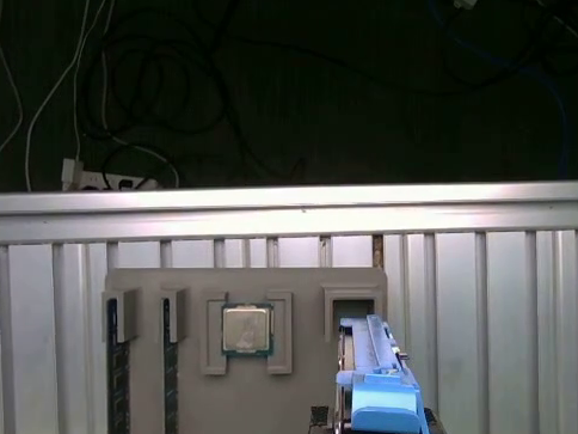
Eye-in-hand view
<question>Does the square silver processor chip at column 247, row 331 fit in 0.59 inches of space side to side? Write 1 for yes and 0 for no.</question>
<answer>0</answer>
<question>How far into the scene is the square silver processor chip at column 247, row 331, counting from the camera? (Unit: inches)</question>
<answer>That's 13.2 inches.</answer>
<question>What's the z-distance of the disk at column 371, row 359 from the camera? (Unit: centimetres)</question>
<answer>The depth is 17.7 centimetres.</answer>
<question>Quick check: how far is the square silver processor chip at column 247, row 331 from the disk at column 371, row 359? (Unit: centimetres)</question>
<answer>About 17.9 centimetres.</answer>
